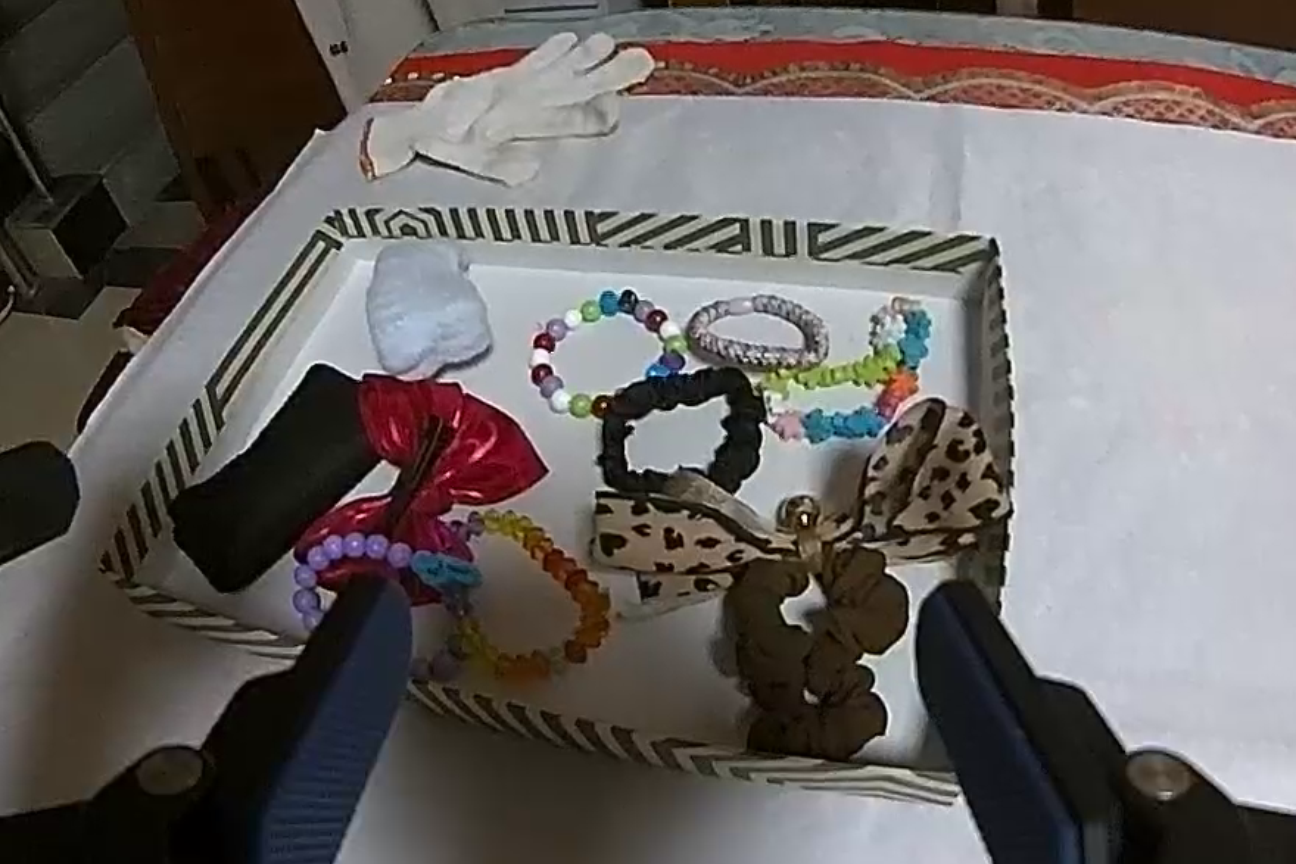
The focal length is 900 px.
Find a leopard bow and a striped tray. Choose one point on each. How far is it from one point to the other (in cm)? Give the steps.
Leopard bow: at (928, 489), depth: about 28.2 cm
Striped tray: at (707, 256), depth: about 40.7 cm
Gap in the image plane: about 11.0 cm
Depth gap = 40.7 - 28.2 = 12.5 cm
Total distance = sqrt(gap in the image plane^2 + depth gap^2) = sqrt(11.0^2 + 12.5^2) = 16.7 cm
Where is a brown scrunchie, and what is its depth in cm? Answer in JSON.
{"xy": [813, 695], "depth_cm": 26.3}
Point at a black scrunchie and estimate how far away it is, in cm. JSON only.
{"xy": [740, 429], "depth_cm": 34.9}
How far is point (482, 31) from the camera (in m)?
0.664
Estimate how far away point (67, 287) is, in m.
1.934
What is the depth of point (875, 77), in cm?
53.0
